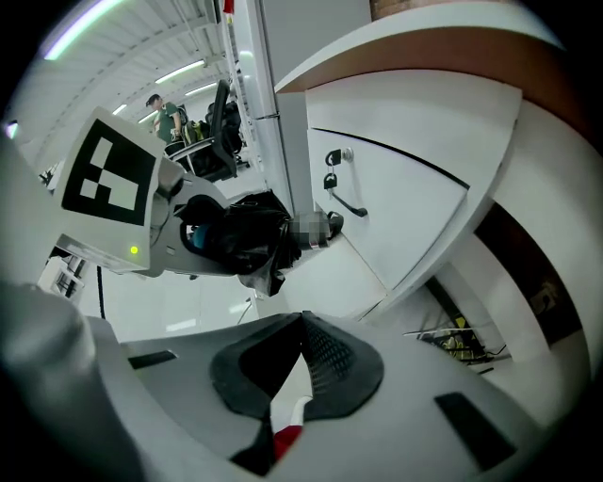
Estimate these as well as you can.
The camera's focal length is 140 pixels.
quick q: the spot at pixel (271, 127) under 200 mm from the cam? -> no
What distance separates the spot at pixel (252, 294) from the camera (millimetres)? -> ~312 mm
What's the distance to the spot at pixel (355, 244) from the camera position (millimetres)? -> ~251 mm
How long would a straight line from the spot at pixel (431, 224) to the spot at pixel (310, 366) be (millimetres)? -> ~157 mm
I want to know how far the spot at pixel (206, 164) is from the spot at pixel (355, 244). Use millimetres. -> ~1000 mm
